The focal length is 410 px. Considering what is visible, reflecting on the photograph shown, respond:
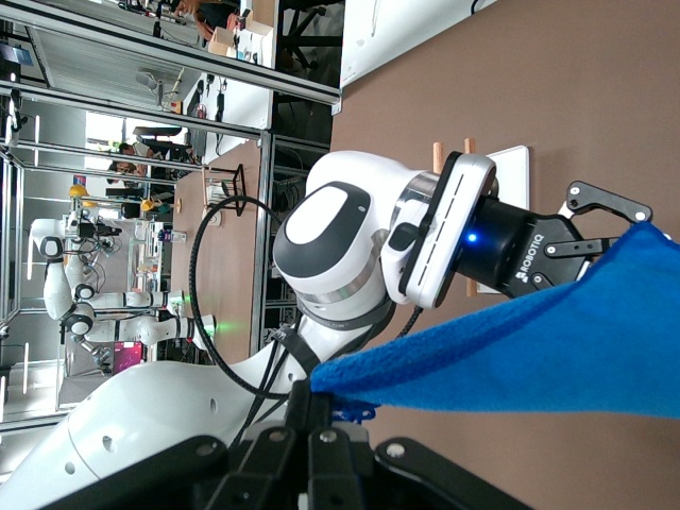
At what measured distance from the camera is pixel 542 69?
2.161 ft

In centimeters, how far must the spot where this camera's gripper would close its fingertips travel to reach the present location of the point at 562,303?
11.4

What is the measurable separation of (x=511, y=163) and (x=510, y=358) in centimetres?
61.0

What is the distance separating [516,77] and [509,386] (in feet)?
2.257

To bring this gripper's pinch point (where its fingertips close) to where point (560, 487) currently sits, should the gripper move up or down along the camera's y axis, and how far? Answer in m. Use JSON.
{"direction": "down", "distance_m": 0.284}

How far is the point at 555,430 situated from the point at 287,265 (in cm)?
52.5

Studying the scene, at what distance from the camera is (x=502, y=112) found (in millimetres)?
726

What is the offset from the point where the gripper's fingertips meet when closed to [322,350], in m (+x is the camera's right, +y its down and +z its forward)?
(-0.010, 0.036, 0.259)

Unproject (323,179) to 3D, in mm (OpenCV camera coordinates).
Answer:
(-18, -72, 382)

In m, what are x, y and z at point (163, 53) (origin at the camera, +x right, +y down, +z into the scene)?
(-0.430, -0.486, 0.975)

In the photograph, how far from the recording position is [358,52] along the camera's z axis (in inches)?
45.73

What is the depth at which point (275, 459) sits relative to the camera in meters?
0.107

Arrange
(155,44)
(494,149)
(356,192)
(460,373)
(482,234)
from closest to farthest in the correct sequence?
(460,373) → (482,234) → (356,192) → (494,149) → (155,44)

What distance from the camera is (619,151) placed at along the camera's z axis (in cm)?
55.5

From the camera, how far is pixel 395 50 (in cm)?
100.3

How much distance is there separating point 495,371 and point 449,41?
85.5 cm

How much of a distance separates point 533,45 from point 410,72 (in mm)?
330

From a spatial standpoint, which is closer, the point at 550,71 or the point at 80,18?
the point at 550,71

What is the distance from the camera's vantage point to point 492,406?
6.27 inches

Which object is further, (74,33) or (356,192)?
(74,33)

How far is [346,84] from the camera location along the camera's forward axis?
1.212 metres

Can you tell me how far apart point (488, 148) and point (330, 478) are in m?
0.751

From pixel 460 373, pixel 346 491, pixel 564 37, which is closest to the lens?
pixel 346 491

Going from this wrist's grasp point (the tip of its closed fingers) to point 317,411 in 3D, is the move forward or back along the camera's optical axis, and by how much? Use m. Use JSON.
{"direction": "back", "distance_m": 0.028}

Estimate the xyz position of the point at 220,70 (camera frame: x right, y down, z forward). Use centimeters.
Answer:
(-32.0, -48.7, 107.0)

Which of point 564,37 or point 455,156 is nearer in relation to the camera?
point 455,156

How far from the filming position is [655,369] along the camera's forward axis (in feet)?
0.540
